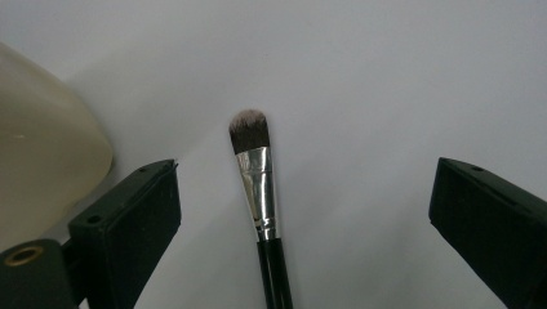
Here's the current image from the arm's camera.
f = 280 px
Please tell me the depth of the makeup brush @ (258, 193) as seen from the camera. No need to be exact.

Estimated at 0.14 metres.

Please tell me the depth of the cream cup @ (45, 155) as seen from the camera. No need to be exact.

Estimated at 0.12 metres.

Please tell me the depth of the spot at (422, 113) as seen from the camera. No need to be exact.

Estimated at 0.15 metres.

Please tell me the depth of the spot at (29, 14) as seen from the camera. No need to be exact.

Estimated at 0.19 metres.

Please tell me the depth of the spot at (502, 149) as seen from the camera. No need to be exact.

Estimated at 0.14 metres.

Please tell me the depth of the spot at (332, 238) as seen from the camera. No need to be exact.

Estimated at 0.14 metres.

